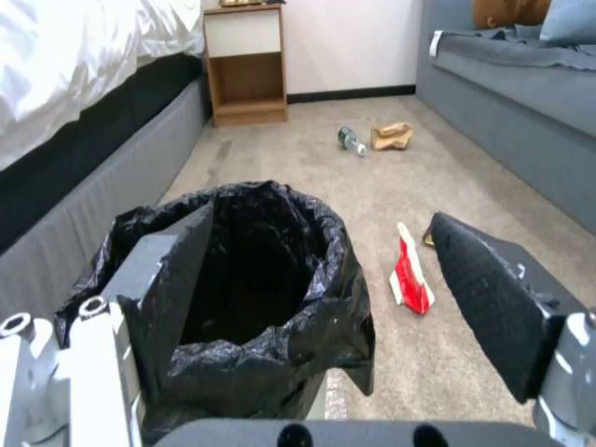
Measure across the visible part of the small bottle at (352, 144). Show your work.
Physical size ≈ 14.7 cm
Edge pixels: (339, 128), (362, 156)
Size in the image = √((362 - 339)² + (156 - 128)²) = 36 px
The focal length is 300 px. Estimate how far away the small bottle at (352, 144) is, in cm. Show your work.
Depth = focal length · physical size / size in the image = 300 · 14.7 / 36 = 122.5 cm
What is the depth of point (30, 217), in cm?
55.6
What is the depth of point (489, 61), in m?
1.10
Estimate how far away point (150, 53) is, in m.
1.00
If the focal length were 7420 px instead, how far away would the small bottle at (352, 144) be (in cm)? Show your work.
Depth = focal length · physical size / size in the image = 7420 · 14.7 / 36 = 3029.8 cm
